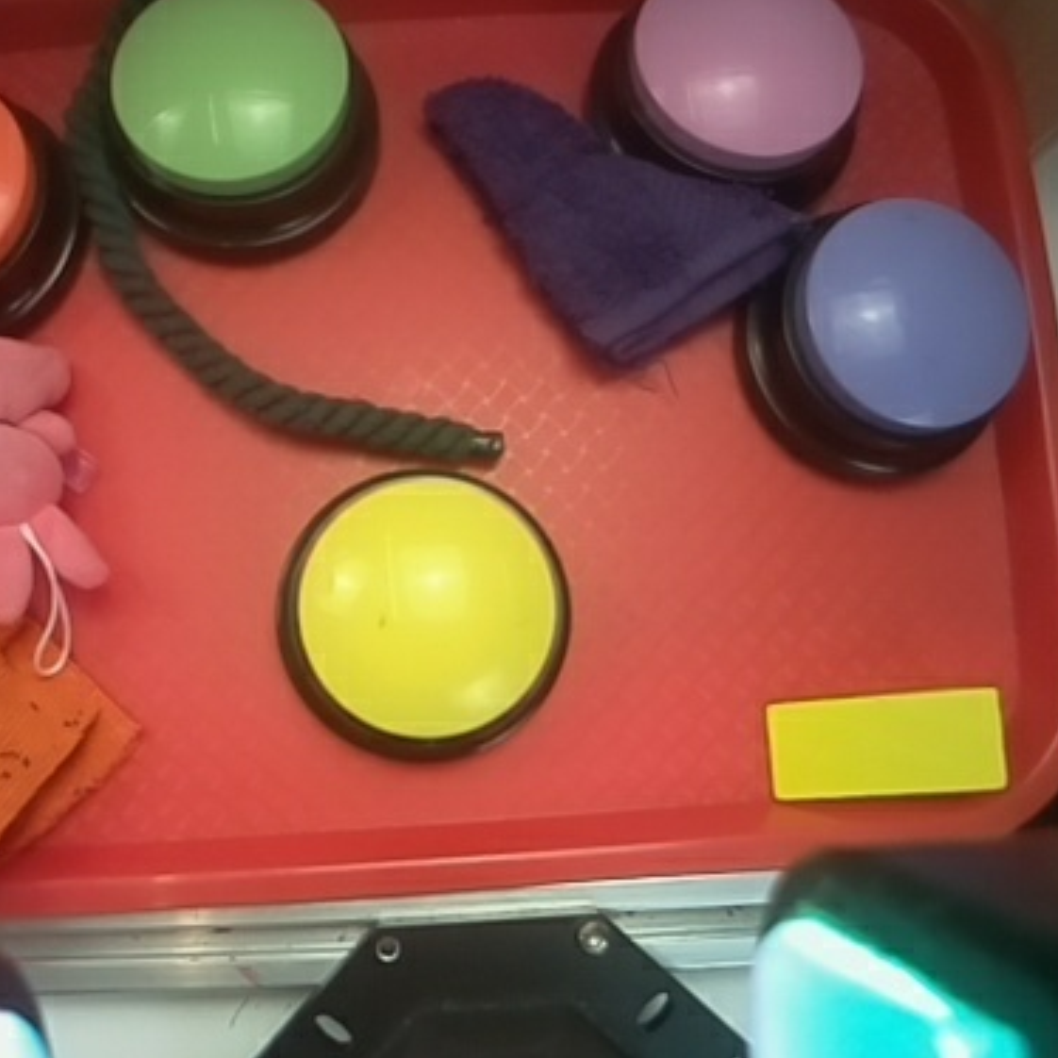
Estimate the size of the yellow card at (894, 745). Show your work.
True size ≈ 7.2 cm
Edge pixels: (768, 752), (1005, 739)
Size in pixels = √((1005 - 768)² + (752 - 739)²) = 237 px
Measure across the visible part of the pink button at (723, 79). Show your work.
True size ≈ 7.5 cm
Edge pixels: (620, 79), (864, 79)
Size in pixels = 864 - 620 = 244 px
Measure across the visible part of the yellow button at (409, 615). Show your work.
True size ≈ 8.3 cm
Edge pixels: (278, 615), (570, 615)
Size in pixels = 570 - 278 = 292 px
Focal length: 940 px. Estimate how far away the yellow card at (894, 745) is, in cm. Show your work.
Depth = focal length × true size / size in pixels = 940 × 7.2 / 237 = 28.6 cm
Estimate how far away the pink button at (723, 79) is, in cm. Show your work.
Depth = focal length × true size / size in pixels = 940 × 7.5 / 244 = 28.9 cm
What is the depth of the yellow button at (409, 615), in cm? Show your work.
Depth = focal length × true size / size in pixels = 940 × 8.3 / 292 = 26.7 cm
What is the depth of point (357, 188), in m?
0.289
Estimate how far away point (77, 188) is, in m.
0.285
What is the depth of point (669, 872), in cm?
27.8
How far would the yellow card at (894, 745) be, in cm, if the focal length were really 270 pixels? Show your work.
Depth = focal length × true size / size in pixels = 270 × 7.2 / 237 = 8.2 cm
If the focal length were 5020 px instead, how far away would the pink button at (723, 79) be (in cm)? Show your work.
Depth = focal length × true size / size in pixels = 5020 × 7.5 / 244 = 154.3 cm
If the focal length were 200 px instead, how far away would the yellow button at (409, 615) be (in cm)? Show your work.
Depth = focal length × true size / size in pixels = 200 × 8.3 / 292 = 5.7 cm
